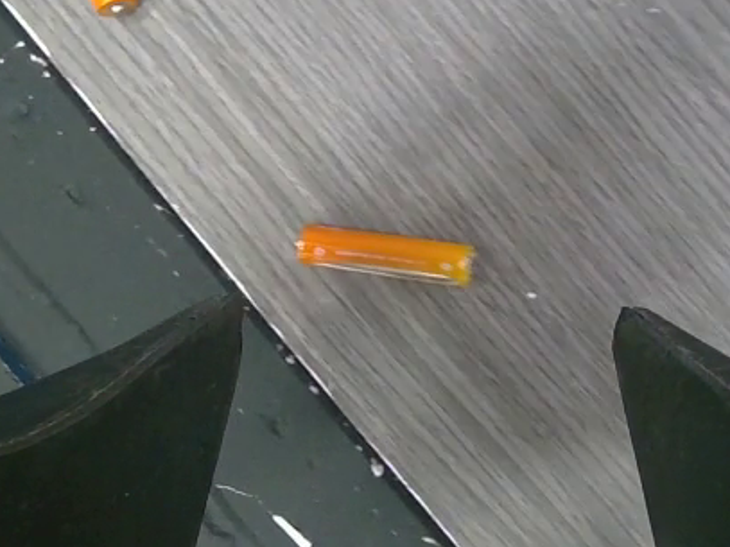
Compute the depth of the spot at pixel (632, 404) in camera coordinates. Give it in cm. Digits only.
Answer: 13.3
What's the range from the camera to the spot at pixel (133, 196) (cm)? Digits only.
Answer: 18.8
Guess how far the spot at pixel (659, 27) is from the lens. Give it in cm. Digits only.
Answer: 15.9
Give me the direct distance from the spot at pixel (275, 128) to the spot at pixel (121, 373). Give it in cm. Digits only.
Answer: 9.1
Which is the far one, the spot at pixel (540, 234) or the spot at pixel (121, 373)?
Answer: spot at pixel (540, 234)
